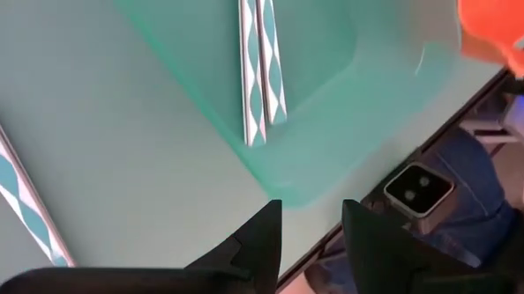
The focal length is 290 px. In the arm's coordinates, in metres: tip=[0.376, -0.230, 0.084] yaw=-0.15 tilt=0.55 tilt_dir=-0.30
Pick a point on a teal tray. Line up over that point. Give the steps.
Teal tray: at (362, 78)
Spot straight below the gripper: (221, 137)
Error right in the picture ~ 0.112 m
Error up in the picture ~ 0.030 m
Picture right, in the arm's axes = (cos(yaw), sin(yaw)) = (cos(-0.15), sin(-0.15)) = (0.989, -0.149)
Picture up, in the arm's axes = (-sin(yaw), cos(yaw)) = (0.149, 0.989)
Move = error right * picture right + error up * picture up = 0.112 * (0.989, -0.149) + 0.030 * (0.149, 0.989) = (0.115, 0.013) m
New position = tip + move = (0.376, -0.230) + (0.115, 0.013) = (0.491, -0.217) m
Length of the move = sqrt(0.115**2 + 0.013**2) = 0.116 m
Lined up before the move (within 0.02 m)? 0.116 >= 0.02, so no
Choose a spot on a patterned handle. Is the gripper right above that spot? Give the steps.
Patterned handle: at (253, 111)
Spot straight below the gripper: (221, 137)
Error right in the picture ~ 0.018 m
Error up in the picture ~ 0.018 m
Picture right, in the arm's axes = (cos(yaw), sin(yaw)) = (cos(-0.15), sin(-0.15)) = (0.989, -0.149)
Picture up, in the arm's axes = (-sin(yaw), cos(yaw)) = (0.149, 0.989)
Move = error right * picture right + error up * picture up = 0.018 * (0.989, -0.149) + 0.018 * (0.149, 0.989) = (0.020, 0.015) m
New position = tip + move = (0.376, -0.230) + (0.020, 0.015) = (0.396, -0.215) m
Length of the move = sqrt(0.020**2 + 0.015**2) = 0.025 m
Lined up (within 0.02 m)? 0.025 >= 0.02, so no
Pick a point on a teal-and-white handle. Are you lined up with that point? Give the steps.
Teal-and-white handle: at (18, 193)
Spot straight below the gripper: (221, 137)
Error right in the picture ~ -0.105 m
Error up in the picture ~ -0.007 m
Picture right, in the arm's axes = (cos(yaw), sin(yaw)) = (cos(-0.15), sin(-0.15)) = (0.989, -0.149)
Picture up, in the arm's axes = (-sin(yaw), cos(yaw)) = (0.149, 0.989)
Move = error right * picture right + error up * picture up = -0.105 * (0.989, -0.149) + (-0.007) * (0.149, 0.989) = (-0.105, 0.009) m
New position = tip + move = (0.376, -0.230) + (-0.105, 0.009) = (0.271, -0.221) m
Length of the move = sqrt((-0.105)**2 + 0.009**2) = 0.105 m
Lined up (within 0.02 m)? 0.105 >= 0.02, so no
